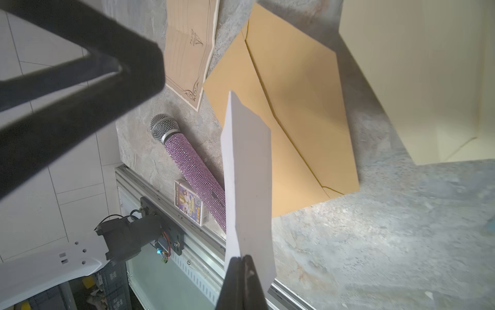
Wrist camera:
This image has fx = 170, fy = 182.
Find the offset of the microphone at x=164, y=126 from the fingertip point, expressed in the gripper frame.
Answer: 13.8cm to the left / 0.5cm up / 24.3cm forward
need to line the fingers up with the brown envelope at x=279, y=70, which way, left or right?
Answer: Right
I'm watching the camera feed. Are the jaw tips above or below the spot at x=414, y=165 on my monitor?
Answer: Below
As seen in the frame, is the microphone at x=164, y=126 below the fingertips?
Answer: No
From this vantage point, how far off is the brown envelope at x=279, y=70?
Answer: Approximately 20.4cm
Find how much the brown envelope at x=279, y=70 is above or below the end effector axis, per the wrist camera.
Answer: 8.9cm up
